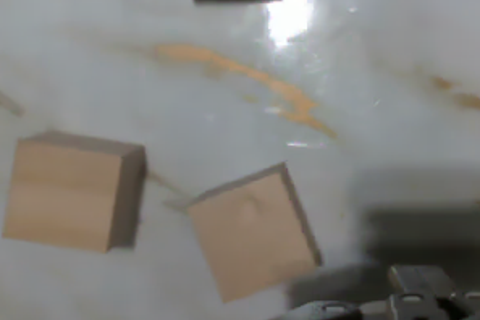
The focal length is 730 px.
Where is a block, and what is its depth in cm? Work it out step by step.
Location: (246, 215)
Opposite edges: (233, 181), (273, 285)
Apparent span = sqrt((273 - 233)^2 + (285 - 181)^2) = 111 px
Physical span ≈ 5.3 cm
Depth = focal length * physical span / apparent span = 730 * 5.3 / 111 = 34.9 cm
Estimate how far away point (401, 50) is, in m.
0.391
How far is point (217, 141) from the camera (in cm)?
39.5
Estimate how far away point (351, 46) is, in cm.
39.2
